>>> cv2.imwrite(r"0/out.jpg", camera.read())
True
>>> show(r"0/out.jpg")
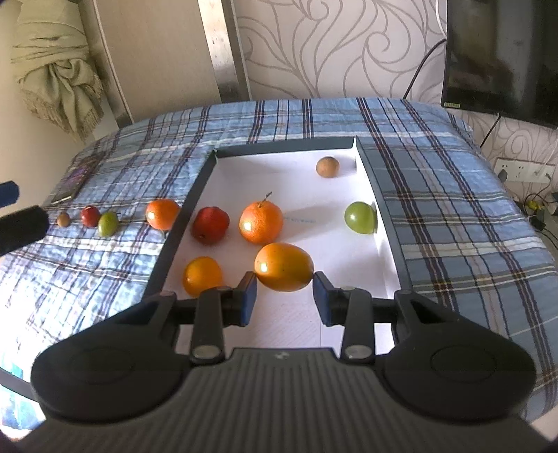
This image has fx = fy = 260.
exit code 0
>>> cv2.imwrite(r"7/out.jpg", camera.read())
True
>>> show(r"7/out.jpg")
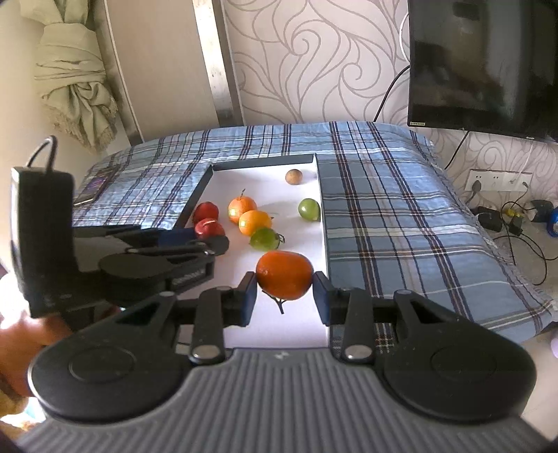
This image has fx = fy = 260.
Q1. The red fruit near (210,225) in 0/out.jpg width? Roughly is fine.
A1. 3 centimeters.

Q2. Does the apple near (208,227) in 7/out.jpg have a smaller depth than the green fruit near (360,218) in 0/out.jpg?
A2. Nope.

